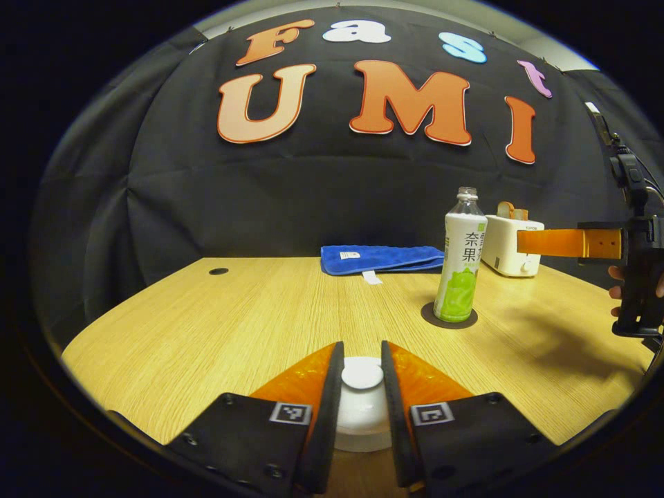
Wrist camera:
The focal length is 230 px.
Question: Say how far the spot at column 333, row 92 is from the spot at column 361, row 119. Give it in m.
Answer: Roughly 0.131 meters.

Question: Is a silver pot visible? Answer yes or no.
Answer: No.

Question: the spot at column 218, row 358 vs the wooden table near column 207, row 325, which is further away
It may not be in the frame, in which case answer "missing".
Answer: The wooden table near column 207, row 325.

